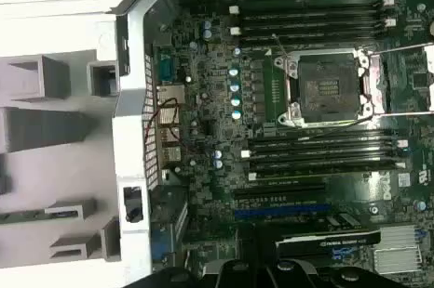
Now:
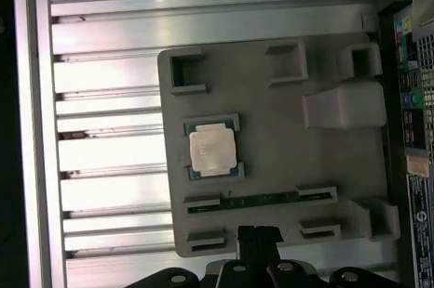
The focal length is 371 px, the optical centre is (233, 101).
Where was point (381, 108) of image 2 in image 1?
[3, 134]
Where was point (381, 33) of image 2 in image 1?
hidden
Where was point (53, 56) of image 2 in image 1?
out of view
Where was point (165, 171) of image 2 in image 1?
out of view
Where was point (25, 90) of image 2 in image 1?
out of view
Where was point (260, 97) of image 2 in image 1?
hidden
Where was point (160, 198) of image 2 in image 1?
out of view
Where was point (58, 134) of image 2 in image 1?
out of view
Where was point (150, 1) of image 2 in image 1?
out of view
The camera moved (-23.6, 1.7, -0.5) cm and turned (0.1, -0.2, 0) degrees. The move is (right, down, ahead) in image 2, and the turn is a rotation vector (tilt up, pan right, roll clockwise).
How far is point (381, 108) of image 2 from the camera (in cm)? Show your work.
Same point in image 1: (3, 134)
Lens distortion: small
Without the rotation = (3, 134) rotated by (-0.1, 0.2, 0) degrees = (5, 135)
Shift in x = 5 - 381 = -376 px
Pixels from centre = 5 - 233 = -228 px
Depth = (focal length · move right - pixels from centre · move ahead) / shift = (371 · (-23.6) - (-228) · (-0.5)) / (-376) = (-8755.6 - 114) / (-376) = -8869.6 / (-376) = 23.6 cm
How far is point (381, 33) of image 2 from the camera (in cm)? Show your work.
Same point in image 1: hidden, so can't triangulate
Depth ≈ 36.6 cm
